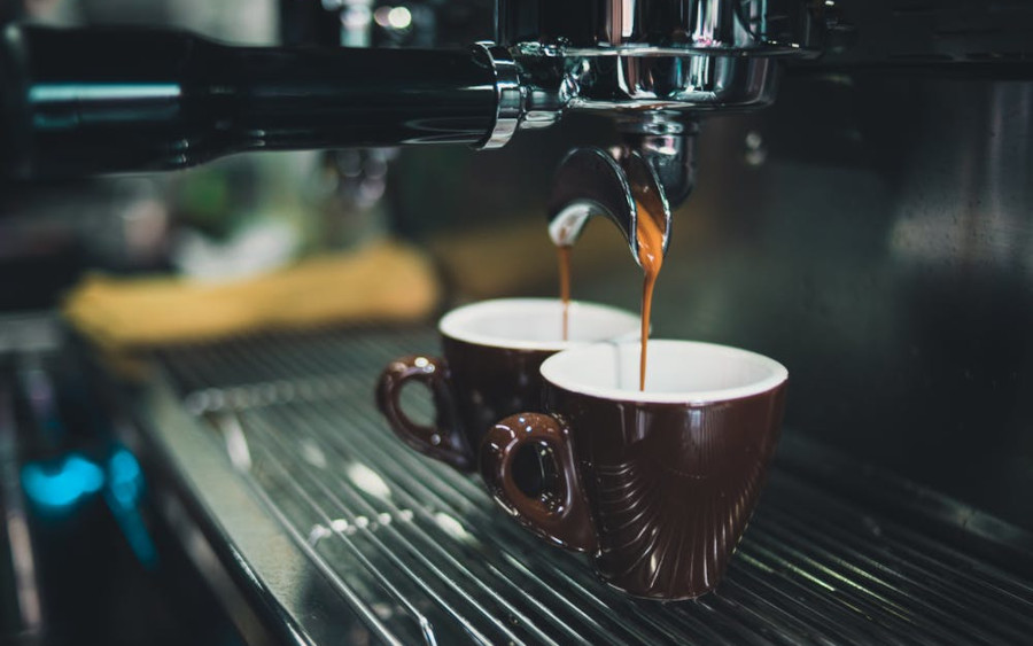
Measured from the camera, the cup rim near x=668, y=396 is thirty-nine centimetres away.
The nearer to the camera, of the yellow cloth near x=257, y=301 and the brown espresso cup near x=645, y=459, is the brown espresso cup.
The distance from the camera to the portafilter spout near x=622, y=185 is forty-one centimetres.
